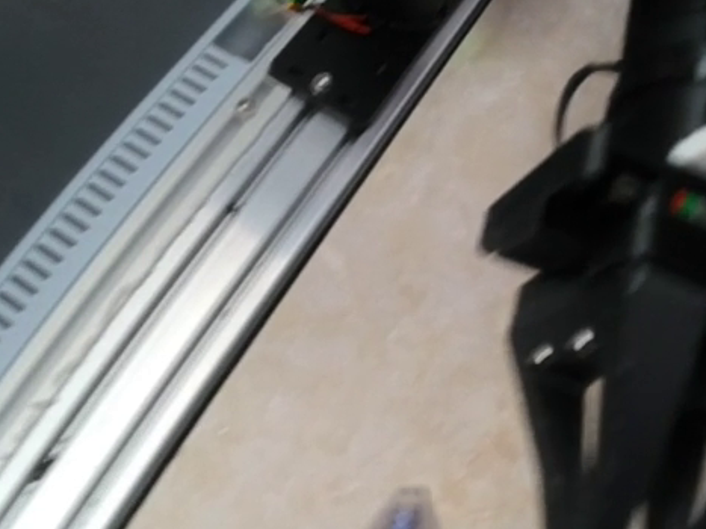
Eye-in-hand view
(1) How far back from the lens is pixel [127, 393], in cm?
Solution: 37.7 cm.
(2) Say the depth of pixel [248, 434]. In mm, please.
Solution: 377 mm.
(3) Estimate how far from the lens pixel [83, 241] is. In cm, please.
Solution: 40.5 cm.
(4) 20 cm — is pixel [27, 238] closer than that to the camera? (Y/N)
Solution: N.
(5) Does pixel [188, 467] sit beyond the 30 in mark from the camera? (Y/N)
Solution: N.
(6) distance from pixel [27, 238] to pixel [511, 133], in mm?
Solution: 288 mm.
